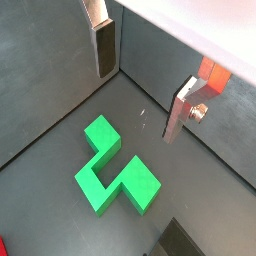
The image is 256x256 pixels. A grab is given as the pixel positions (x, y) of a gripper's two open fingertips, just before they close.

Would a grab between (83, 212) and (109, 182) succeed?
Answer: Yes

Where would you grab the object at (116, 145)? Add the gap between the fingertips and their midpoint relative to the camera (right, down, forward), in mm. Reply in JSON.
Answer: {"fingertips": [[82, 205], [104, 180]], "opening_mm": 50, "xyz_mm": [-55, 84, 278]}

